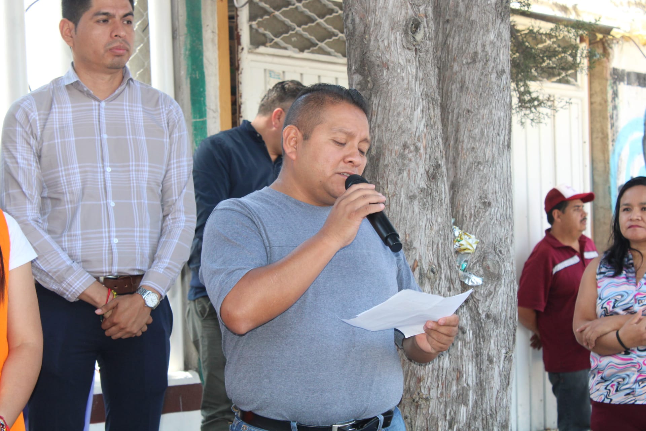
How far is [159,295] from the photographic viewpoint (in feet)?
7.94

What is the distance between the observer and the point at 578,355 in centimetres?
488

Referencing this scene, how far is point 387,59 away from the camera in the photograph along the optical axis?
7.59ft

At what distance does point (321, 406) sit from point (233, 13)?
3.71 meters

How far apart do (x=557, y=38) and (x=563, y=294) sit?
2.06 meters

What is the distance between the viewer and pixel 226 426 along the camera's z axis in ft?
11.1

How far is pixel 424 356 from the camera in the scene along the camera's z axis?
1966 millimetres

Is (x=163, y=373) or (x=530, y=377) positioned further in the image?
(x=530, y=377)

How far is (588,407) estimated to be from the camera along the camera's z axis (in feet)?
15.9

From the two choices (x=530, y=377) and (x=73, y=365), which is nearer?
(x=73, y=365)

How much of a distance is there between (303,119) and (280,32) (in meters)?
3.15

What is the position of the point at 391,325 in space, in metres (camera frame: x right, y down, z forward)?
(0.19, 0.31, 1.75)

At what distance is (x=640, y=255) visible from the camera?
3.48m

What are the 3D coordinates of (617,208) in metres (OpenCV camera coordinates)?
(1.73, -0.04, 3.67)

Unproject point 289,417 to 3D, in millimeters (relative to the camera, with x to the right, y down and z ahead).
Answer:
(-90, 545, 1690)

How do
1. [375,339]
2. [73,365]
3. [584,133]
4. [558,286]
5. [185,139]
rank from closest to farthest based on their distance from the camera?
[375,339], [73,365], [185,139], [558,286], [584,133]

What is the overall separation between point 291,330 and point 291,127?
63 cm

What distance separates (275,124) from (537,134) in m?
3.38

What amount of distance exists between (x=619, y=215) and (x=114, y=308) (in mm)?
2820

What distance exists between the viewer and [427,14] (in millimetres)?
2389

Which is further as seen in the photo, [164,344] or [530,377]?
[530,377]

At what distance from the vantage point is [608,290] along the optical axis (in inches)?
134

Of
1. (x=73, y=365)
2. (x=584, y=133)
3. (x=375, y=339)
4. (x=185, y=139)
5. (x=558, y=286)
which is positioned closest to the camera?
(x=375, y=339)
